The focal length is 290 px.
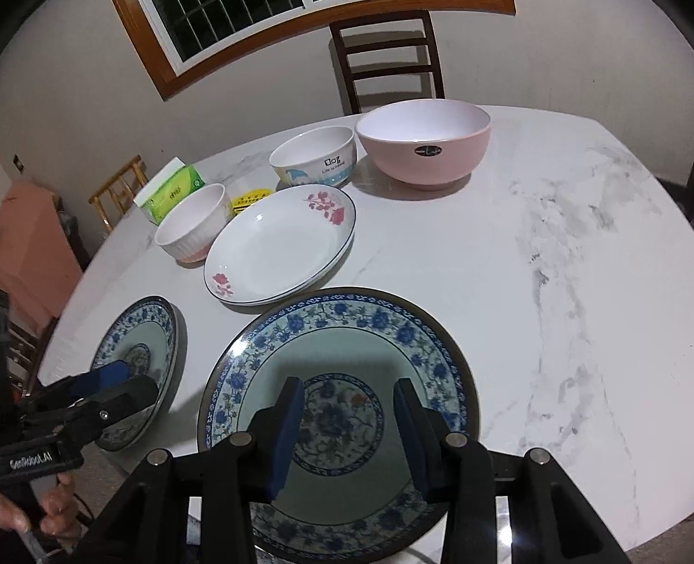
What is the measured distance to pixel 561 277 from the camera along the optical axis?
0.648 ft

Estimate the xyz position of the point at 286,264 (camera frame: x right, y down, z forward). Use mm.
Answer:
(-62, -19, 289)

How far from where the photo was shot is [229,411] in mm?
190

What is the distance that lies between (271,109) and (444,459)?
131.6 centimetres

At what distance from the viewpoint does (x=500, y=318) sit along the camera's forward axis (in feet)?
0.63

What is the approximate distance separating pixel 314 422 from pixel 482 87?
49.22 inches

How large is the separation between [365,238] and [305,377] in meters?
0.15

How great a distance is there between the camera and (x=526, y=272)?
0.691 ft

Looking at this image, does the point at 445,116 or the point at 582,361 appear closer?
the point at 582,361

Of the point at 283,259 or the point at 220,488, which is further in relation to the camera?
the point at 283,259

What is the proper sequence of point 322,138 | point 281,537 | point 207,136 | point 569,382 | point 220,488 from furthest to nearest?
point 207,136
point 322,138
point 569,382
point 281,537
point 220,488

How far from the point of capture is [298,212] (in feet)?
1.09

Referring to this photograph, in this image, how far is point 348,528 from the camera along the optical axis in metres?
0.12

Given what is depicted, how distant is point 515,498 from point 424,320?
0.444 ft

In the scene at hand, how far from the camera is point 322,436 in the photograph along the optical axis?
0.555 ft

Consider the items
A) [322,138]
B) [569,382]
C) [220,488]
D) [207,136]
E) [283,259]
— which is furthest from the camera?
[207,136]

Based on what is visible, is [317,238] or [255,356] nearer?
[255,356]

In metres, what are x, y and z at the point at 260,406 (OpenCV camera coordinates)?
(-0.065, 0.092, 0.193)

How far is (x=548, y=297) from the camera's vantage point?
0.626 ft

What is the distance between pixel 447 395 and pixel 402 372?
1.40 inches

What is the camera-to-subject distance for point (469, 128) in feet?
0.96

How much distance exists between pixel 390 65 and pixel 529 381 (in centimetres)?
114.8

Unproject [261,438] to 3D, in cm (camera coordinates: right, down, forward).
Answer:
(-2.5, 4.6, 7.3)
